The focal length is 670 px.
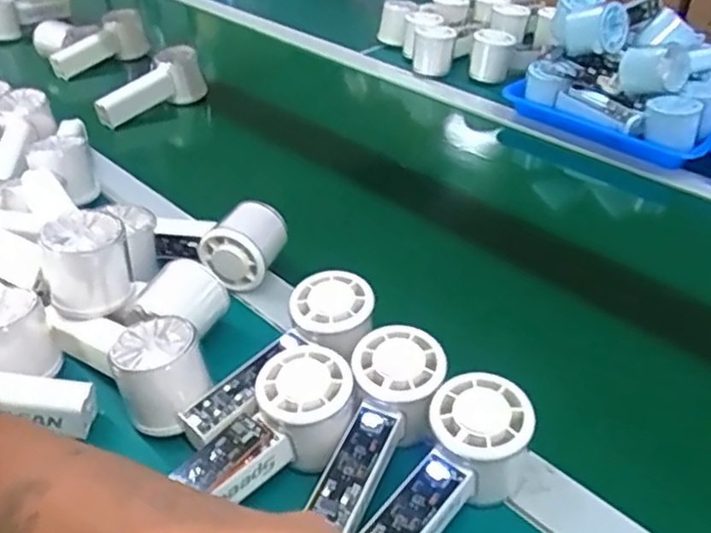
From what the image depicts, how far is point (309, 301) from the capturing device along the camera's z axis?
458 mm

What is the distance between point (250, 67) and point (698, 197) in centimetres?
85.4

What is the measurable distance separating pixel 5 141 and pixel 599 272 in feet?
2.111

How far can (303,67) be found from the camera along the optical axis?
1.156 m

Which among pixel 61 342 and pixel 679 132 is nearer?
pixel 61 342

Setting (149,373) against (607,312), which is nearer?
(149,373)

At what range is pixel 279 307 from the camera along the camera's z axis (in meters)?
0.543

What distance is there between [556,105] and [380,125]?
0.350 m

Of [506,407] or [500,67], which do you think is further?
[500,67]

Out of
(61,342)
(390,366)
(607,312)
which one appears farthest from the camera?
(607,312)

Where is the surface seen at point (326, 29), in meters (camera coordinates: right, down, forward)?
(-0.055, -0.456, 1.284)

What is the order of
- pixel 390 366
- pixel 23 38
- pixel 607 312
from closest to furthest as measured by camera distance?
pixel 390 366, pixel 607 312, pixel 23 38

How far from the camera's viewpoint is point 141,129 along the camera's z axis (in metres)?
0.951

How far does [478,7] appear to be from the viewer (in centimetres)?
109.5

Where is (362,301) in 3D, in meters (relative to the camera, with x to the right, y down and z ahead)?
(0.005, 0.024, 0.450)

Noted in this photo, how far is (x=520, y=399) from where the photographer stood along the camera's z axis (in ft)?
1.241

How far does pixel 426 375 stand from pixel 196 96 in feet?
2.095

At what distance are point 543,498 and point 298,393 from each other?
15.8 cm

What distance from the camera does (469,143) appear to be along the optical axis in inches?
37.32

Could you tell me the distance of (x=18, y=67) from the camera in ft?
3.668

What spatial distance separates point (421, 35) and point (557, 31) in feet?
0.668

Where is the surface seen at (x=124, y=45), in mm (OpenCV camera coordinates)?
(-362, -346, 1046)

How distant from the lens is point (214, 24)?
1.305m
